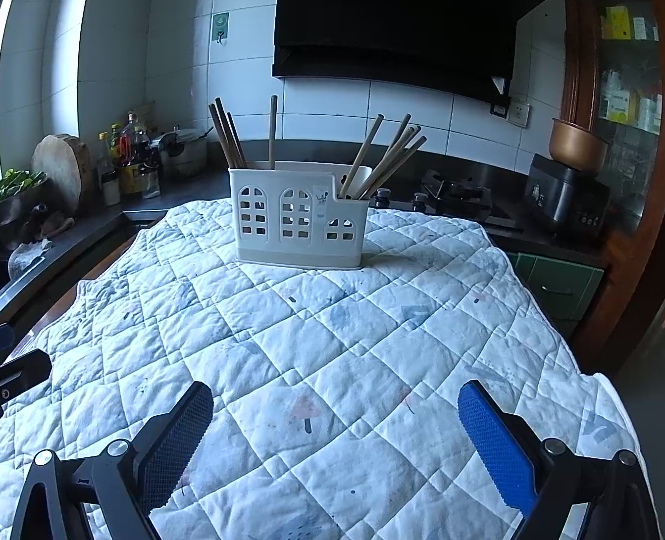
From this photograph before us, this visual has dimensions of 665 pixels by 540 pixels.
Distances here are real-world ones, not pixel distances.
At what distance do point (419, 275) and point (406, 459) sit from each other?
0.297 meters

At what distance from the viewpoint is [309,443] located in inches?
8.18

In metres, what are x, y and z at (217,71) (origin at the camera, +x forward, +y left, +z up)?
(0.990, 0.462, 0.826)

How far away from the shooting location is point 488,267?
1.593ft

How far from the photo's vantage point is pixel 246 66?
0.985 metres

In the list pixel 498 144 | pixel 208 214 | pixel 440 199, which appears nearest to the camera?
pixel 208 214

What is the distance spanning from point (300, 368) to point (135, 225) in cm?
77.4

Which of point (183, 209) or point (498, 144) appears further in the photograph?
point (498, 144)

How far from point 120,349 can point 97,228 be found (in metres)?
0.588

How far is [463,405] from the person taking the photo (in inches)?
3.99

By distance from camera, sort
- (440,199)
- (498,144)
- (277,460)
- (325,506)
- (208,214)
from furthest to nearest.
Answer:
1. (498,144)
2. (440,199)
3. (208,214)
4. (277,460)
5. (325,506)

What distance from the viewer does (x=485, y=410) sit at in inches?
3.24

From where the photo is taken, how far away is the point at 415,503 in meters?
0.164

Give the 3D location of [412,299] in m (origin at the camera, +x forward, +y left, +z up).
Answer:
(0.390, -0.105, -0.038)

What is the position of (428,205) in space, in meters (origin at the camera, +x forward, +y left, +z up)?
(0.860, -0.281, 0.195)

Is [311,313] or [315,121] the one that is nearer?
[311,313]

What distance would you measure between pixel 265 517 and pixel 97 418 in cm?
18.0

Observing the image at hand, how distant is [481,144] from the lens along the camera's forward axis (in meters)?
1.070

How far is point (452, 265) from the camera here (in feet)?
1.584

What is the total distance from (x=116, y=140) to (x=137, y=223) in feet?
1.281

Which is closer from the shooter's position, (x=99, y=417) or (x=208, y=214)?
(x=99, y=417)

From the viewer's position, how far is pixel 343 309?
1.197 feet

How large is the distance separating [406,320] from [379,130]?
0.966m
